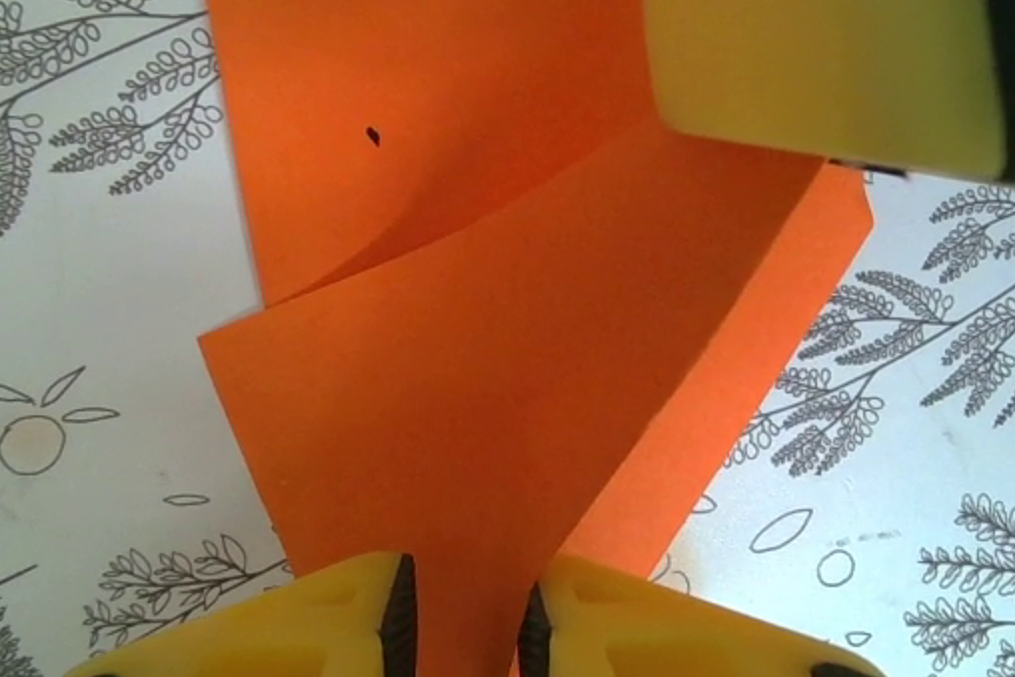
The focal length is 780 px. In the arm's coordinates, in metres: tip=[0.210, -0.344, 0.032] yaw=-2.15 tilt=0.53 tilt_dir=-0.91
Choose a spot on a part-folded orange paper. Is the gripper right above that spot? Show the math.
Part-folded orange paper: at (540, 298)
Spot straight below the gripper: (460, 574)
Error right in the image ≈ 0.009 m
Error up in the image ≈ 0.035 m
Image right, in the arm's axes = (cos(yaw), sin(yaw)) = (cos(-2.15), sin(-2.15)) = (-0.547, -0.837)
Image up, in the arm's axes = (-sin(yaw), cos(yaw)) = (0.837, -0.547)
Move = error right * image right + error up * image up = 0.009 * (-0.547, -0.837) + 0.035 * (0.837, -0.547) = (0.024, -0.027) m
Target = tip + move = (0.210, -0.344) + (0.024, -0.027) = (0.234, -0.371) m
Length of the move = sqrt(0.024^2 + (-0.027)^2) = 0.036 m
Lined up (within 0.02 m)? 0.036 >= 0.02, so no
